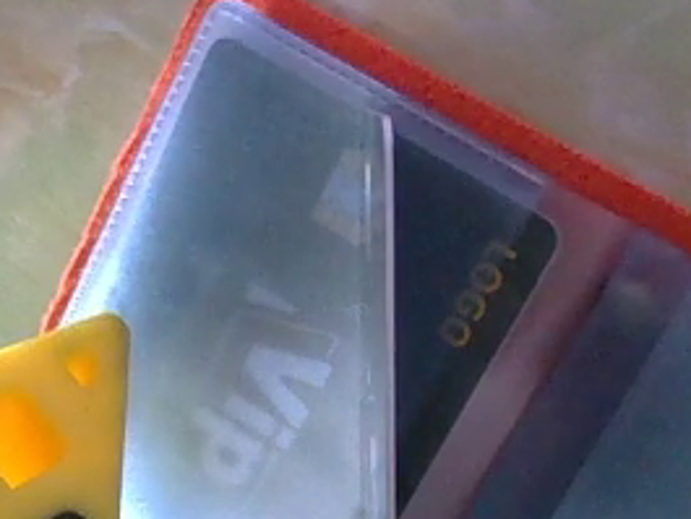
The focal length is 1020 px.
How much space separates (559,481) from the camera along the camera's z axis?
0.413 feet

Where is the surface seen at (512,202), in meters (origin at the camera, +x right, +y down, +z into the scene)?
(0.020, -0.007, 0.124)

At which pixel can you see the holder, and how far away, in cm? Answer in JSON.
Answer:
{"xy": [389, 358], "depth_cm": 13.1}

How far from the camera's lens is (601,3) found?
128mm

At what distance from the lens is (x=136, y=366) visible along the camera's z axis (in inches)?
5.92

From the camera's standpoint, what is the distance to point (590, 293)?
4.80 inches

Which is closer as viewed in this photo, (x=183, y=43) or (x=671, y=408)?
(x=671, y=408)

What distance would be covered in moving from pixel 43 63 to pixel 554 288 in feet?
0.294

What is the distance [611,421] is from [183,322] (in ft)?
0.200

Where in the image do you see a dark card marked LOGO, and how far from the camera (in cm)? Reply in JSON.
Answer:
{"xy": [481, 306], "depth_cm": 12.6}

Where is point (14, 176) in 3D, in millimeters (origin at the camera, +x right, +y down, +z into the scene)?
(-54, -14, 166)

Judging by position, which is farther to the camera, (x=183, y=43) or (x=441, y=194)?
(x=183, y=43)

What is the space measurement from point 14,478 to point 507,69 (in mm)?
78

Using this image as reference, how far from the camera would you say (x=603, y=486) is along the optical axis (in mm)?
124

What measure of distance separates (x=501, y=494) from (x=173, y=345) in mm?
51

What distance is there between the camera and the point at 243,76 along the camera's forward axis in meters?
0.138

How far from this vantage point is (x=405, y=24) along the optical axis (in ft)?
0.453

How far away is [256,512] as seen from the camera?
144 millimetres
